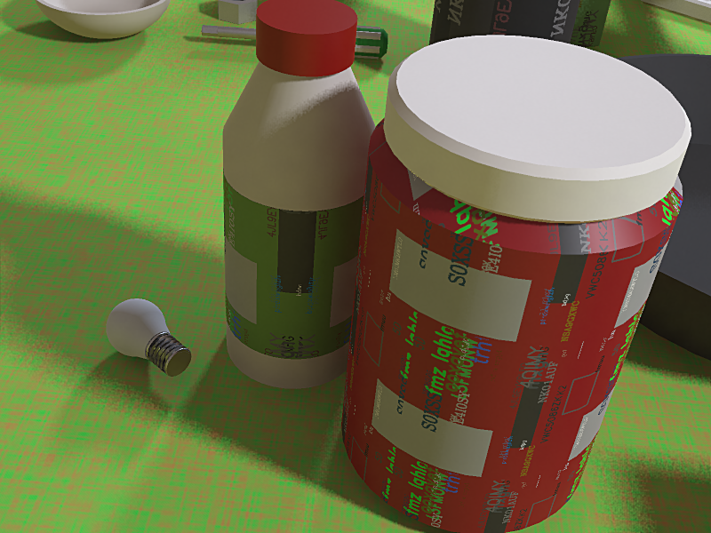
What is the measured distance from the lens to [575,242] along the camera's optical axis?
201 millimetres

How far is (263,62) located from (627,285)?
122mm

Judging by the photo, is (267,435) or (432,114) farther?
(267,435)

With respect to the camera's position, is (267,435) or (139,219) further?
(139,219)

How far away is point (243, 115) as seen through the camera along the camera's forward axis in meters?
0.266

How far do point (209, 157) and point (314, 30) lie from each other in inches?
8.00

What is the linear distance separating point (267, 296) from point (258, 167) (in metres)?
0.049

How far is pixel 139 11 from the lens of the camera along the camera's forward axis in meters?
0.519

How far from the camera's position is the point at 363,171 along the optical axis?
0.272m

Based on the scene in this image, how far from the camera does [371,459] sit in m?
0.269

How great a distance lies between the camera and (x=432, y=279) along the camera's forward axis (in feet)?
0.706

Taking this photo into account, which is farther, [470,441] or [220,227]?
[220,227]

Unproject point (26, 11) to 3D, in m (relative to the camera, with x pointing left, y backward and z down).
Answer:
(0.216, -0.567, -0.167)

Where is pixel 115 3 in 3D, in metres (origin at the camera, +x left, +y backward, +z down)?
(0.159, -0.575, -0.175)

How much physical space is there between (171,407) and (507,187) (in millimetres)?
162

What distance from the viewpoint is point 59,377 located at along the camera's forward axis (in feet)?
1.024

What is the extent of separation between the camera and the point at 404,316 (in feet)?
0.749

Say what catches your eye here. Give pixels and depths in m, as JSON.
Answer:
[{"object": "bowl", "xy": [103, 21], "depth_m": 0.513}, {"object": "bulb", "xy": [146, 336], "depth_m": 0.309}]
